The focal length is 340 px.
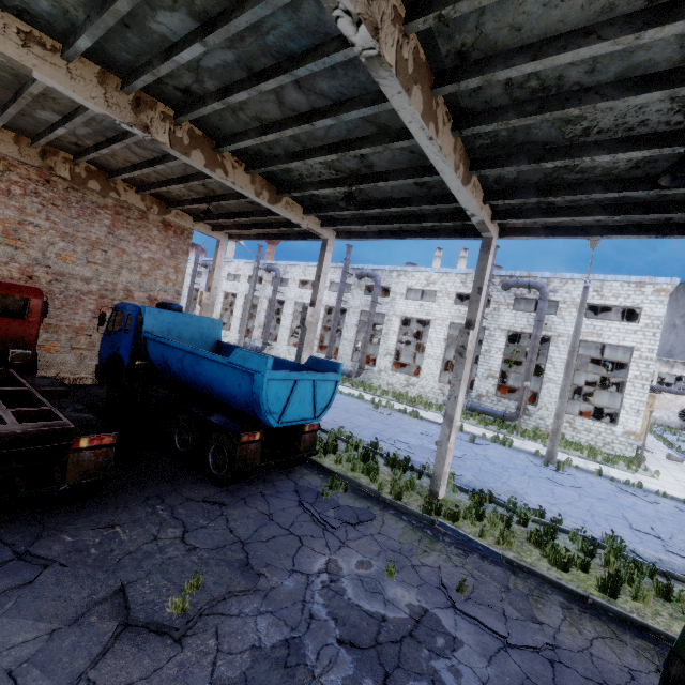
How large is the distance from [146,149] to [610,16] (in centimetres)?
1137

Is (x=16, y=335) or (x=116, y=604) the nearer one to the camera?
(x=116, y=604)

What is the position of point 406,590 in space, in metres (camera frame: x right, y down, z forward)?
(1.08, 4.21, 5.82)

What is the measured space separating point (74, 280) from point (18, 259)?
170 centimetres

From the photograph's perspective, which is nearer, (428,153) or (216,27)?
(216,27)

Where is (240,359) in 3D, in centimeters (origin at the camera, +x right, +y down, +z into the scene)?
(-233, 38, 780)

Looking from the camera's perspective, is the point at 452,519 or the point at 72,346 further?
the point at 72,346

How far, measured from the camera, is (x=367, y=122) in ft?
22.9

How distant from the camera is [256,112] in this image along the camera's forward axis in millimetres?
7520

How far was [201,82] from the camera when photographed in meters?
6.92

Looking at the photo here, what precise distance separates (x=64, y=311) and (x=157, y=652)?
13.6 meters

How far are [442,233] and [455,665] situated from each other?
10220 mm

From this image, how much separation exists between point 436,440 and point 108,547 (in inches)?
542

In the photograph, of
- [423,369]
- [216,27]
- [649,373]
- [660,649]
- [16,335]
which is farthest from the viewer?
[423,369]

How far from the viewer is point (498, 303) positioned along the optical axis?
2650 cm

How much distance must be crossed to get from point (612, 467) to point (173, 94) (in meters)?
23.9

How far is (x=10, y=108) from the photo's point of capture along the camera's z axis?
8.70 m

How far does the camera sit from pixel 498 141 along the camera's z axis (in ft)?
21.8

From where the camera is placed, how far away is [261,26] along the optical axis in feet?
17.3

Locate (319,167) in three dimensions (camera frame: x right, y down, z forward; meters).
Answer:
(-0.61, -4.65, 9.11)

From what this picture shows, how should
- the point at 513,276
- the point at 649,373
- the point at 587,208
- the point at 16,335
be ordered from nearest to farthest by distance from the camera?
1. the point at 587,208
2. the point at 16,335
3. the point at 649,373
4. the point at 513,276

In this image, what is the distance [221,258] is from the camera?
17.4m

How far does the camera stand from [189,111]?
762 centimetres
